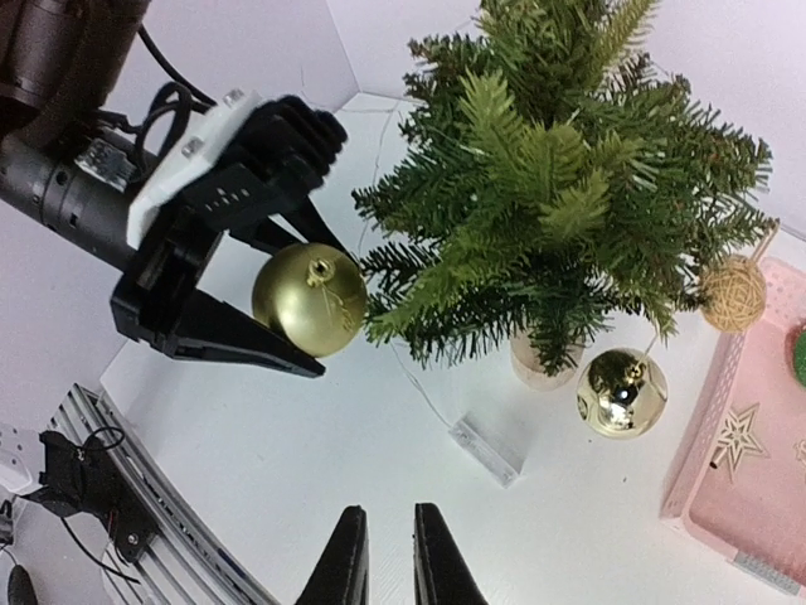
Which sits closer to the frame's left border: the shiny gold bauble near <309, 295> or the twine ball near <734, 286>?
Answer: the shiny gold bauble
Assuming the lens faces south, is the twine ball near <734, 286> west or east of the shiny gold bauble near <309, 295>?
Answer: west
